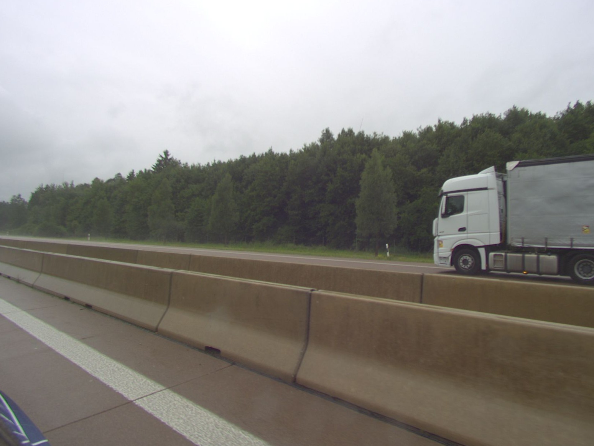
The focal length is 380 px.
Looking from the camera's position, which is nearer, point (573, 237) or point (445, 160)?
point (573, 237)

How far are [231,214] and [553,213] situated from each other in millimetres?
44712

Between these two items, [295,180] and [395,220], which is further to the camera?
[295,180]

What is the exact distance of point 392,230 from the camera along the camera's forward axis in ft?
119

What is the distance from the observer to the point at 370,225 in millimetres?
36207

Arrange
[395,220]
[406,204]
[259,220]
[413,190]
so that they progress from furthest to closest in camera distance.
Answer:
[259,220] → [413,190] → [406,204] → [395,220]

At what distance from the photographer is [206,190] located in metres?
76.1

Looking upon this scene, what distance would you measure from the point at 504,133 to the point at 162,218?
53465 mm

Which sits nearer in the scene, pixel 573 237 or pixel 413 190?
pixel 573 237

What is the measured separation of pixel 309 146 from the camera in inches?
2712

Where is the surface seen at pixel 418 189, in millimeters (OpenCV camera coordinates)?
(14280, -3811, 44368)

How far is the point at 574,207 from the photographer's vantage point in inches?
465

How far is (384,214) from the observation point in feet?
117

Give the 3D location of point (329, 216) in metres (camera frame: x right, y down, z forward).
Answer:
(4.55, -0.84, 52.59)

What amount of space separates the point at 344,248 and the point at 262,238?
55.6ft

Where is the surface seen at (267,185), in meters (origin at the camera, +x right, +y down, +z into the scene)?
(-4.84, -5.94, 63.08)

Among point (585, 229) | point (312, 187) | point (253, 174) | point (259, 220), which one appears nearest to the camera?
point (585, 229)

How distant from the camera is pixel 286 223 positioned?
59.1 metres

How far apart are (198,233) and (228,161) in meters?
17.3

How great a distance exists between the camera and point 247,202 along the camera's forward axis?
66.4 meters

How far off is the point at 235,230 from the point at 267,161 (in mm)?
16667

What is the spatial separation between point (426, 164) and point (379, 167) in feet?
53.0

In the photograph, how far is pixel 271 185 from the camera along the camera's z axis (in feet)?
205
